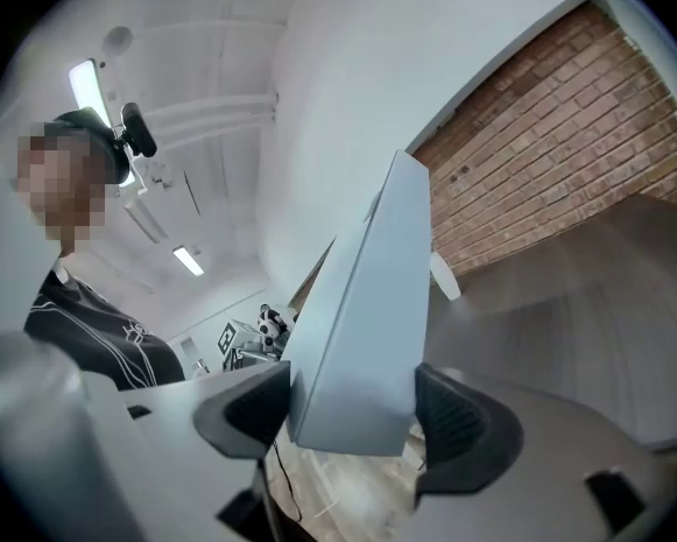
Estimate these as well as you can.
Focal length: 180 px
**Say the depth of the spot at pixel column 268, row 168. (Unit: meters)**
1.927 m

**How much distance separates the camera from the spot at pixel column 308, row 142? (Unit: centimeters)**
119.5 cm

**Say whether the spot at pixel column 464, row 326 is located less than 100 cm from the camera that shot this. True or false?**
true

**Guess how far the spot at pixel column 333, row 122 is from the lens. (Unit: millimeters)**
932 mm

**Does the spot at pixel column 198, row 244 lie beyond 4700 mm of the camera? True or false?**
false

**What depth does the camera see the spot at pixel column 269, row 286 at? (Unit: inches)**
172.1 in

